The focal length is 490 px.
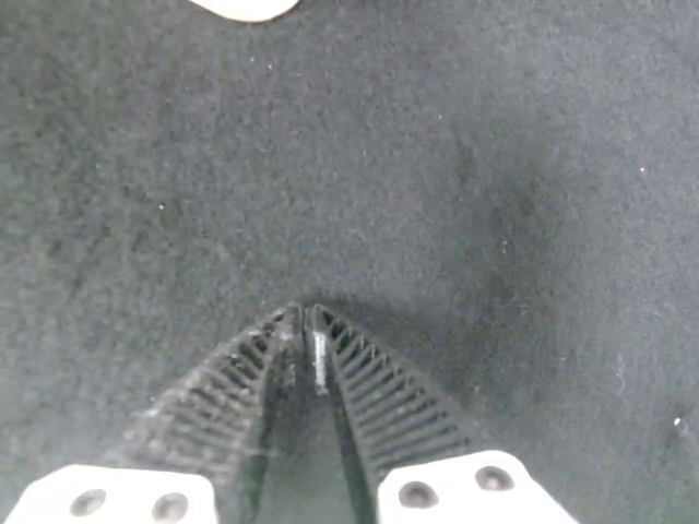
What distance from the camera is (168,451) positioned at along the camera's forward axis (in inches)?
3.39

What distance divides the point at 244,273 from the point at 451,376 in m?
0.065

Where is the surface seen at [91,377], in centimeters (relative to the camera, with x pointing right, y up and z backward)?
(-6.8, -2.8, -12.1)

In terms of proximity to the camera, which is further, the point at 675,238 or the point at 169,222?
the point at 675,238

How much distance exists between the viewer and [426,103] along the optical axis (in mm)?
143

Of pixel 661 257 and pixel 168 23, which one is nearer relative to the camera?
pixel 168 23

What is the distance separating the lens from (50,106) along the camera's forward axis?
0.381 ft

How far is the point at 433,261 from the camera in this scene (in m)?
0.142

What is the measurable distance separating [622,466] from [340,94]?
0.472 ft

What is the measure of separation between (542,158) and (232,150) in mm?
92

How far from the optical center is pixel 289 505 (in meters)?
0.132

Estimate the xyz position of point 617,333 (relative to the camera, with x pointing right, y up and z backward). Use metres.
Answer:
(0.080, -0.023, -0.158)

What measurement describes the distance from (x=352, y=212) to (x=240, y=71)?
0.153ft

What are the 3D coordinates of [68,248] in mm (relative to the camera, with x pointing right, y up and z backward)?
(-71, 3, -117)

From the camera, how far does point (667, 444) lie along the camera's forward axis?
0.162 metres

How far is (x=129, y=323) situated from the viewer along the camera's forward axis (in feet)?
0.402

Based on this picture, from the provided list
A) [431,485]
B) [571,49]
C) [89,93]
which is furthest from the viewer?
[571,49]

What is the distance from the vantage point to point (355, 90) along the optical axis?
13.7cm

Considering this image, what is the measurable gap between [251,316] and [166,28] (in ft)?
0.247

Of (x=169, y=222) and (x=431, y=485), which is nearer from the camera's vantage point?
(x=431, y=485)

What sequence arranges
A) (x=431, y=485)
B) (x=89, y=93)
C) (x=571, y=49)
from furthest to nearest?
(x=571, y=49)
(x=89, y=93)
(x=431, y=485)

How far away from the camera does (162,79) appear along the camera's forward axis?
0.405 ft

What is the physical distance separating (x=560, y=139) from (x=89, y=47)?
0.133 meters
